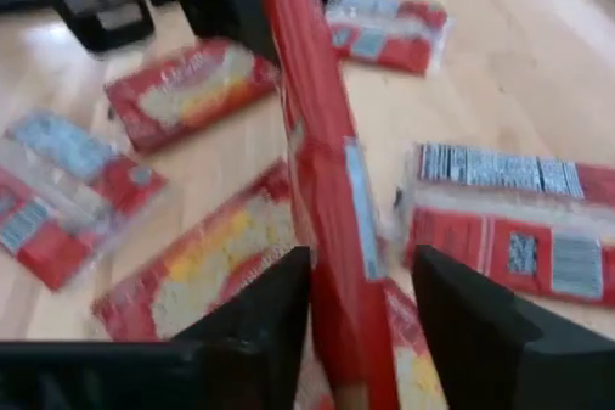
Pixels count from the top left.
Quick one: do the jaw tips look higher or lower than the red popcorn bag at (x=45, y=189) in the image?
Lower.
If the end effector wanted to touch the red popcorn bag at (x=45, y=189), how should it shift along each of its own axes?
Left 0.214 metres, down 0.042 metres, forward 0.174 metres.
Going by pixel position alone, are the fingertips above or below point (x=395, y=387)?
Above.
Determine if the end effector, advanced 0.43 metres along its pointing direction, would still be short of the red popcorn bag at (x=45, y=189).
No.
